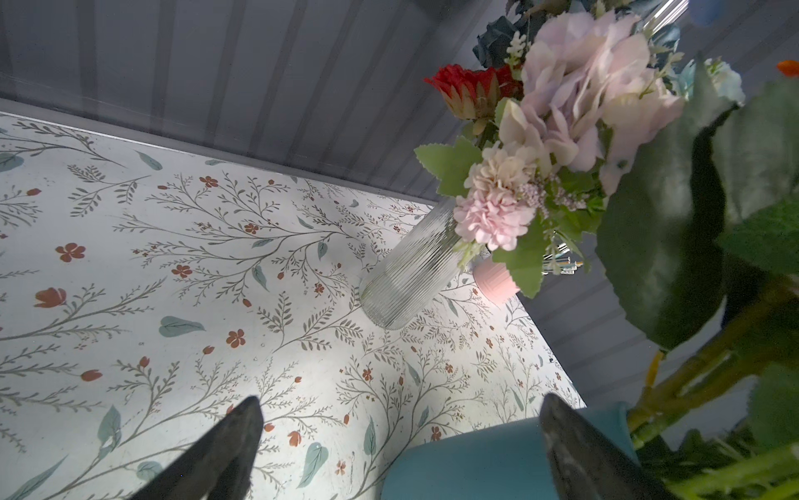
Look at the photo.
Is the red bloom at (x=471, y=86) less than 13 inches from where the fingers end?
yes

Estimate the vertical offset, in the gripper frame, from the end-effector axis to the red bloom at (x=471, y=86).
3.8 inches up

